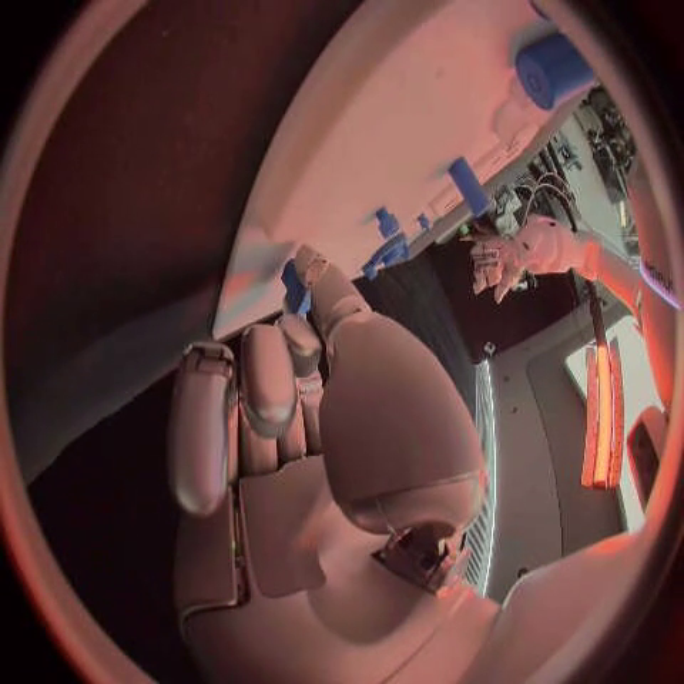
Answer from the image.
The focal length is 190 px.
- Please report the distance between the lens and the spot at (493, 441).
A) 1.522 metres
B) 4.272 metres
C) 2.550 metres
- A
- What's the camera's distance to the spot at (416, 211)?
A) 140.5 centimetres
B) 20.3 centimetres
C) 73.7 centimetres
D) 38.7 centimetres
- B
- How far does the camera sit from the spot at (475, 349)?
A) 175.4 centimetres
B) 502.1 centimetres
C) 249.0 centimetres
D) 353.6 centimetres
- C
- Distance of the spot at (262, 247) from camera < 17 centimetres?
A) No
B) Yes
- B
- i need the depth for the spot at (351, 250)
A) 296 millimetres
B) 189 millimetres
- B
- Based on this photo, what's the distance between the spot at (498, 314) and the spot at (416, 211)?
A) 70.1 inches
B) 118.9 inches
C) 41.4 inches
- B
